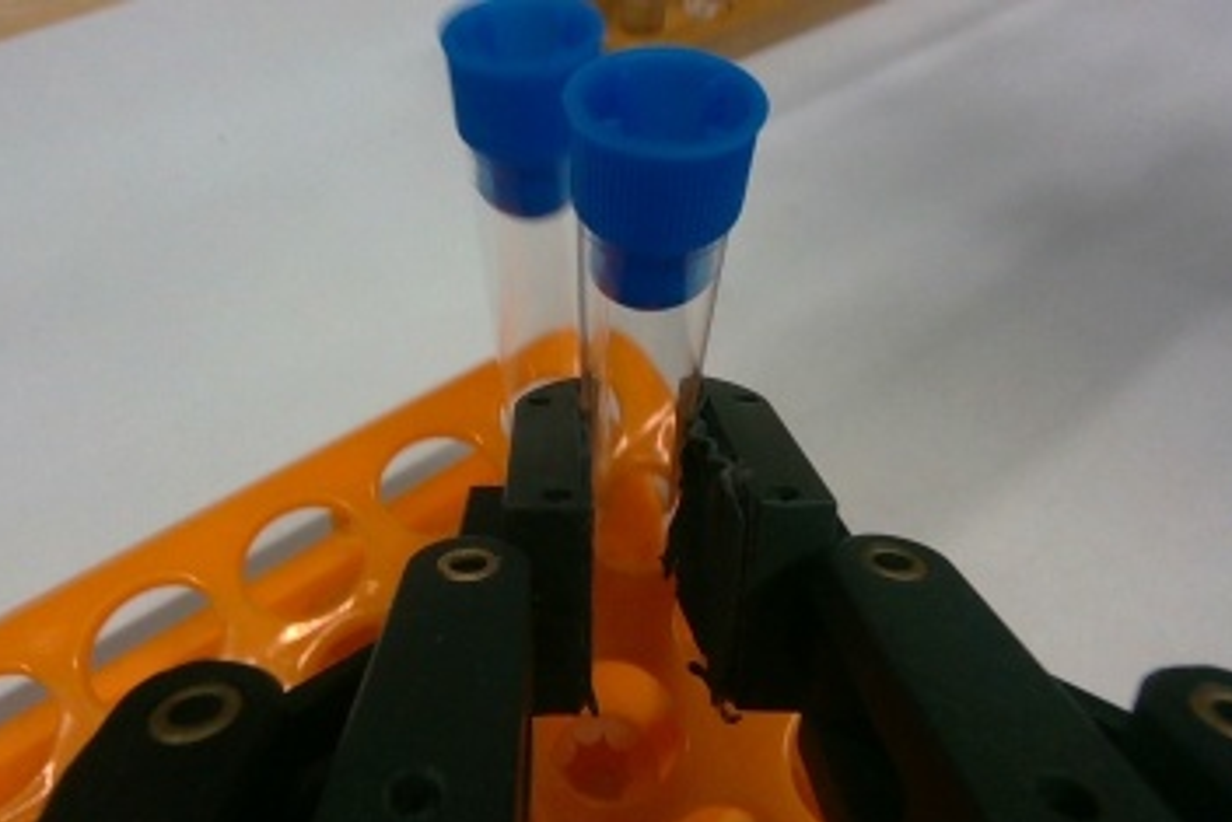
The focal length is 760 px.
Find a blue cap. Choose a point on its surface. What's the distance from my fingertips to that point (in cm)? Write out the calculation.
Where the fingertips would meet: pixel (628, 471), depth ≈ 11.4 cm
Blue cap: pixel (663, 103), depth ≈ 5.8 cm
Ahead = object depth − fingertip depth = 5.8 − 11.4 = -5.6 cm
Right of the fingertips ≈ -0.2 cm
Down from the fingertips ≈ -3.2 cm
Distance = √(ahead² + right² + down²) = √((-5.6)² + (-0.2)² + (-3.2)²) = 6.5 cm
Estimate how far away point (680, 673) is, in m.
0.087
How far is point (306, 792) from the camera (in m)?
0.063
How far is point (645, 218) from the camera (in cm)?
5.6
